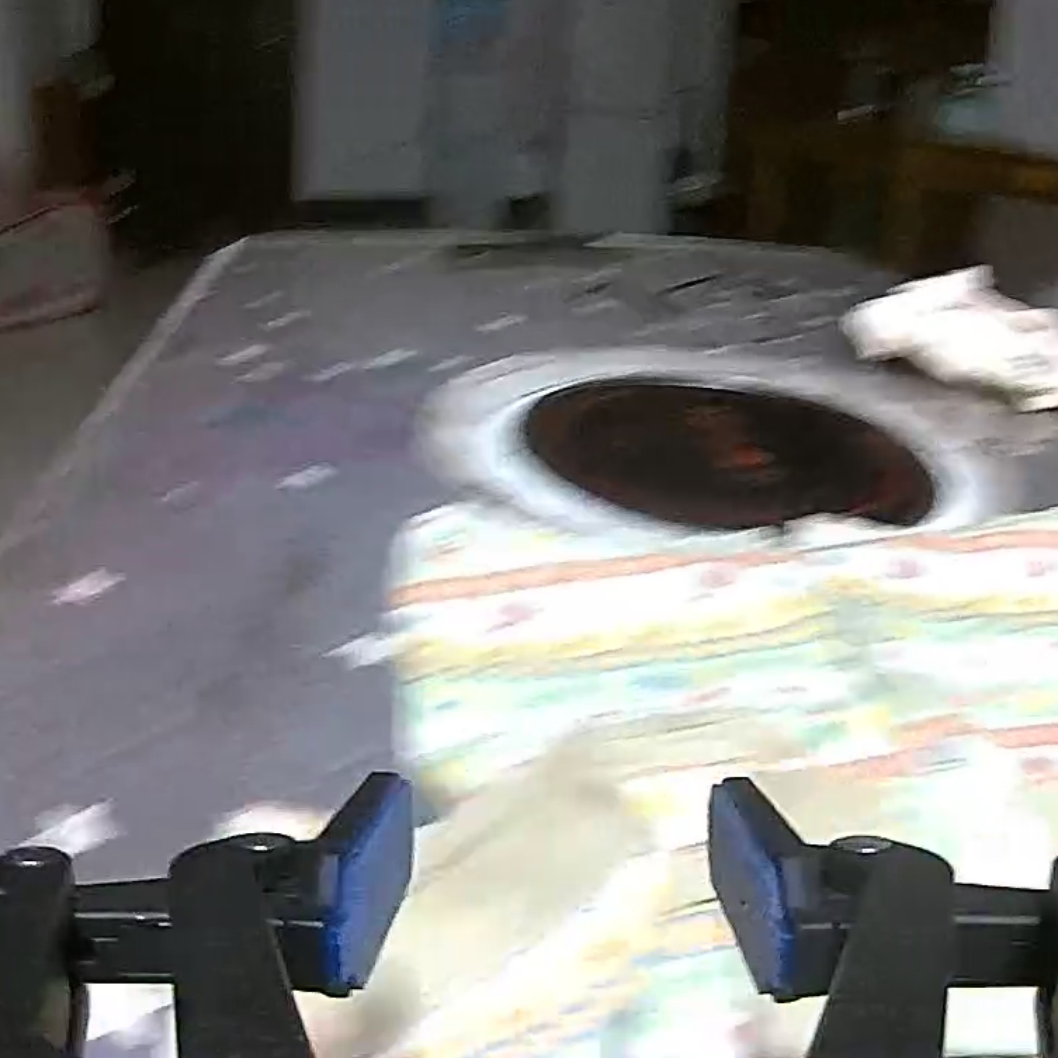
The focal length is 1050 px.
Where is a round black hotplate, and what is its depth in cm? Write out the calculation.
Position in the image: (691, 454)
Endpoints: (523, 432), (936, 487)
Size in the image = √((936 - 523)² + (487 - 432)²) = 417 px
Actual size ≈ 22.3 cm
Distance = focal length × actual size / size in the image = 1050 × 22.3 / 417 = 56.2 cm
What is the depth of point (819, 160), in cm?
245.8
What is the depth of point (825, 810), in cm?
26.1
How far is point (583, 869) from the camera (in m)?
0.239
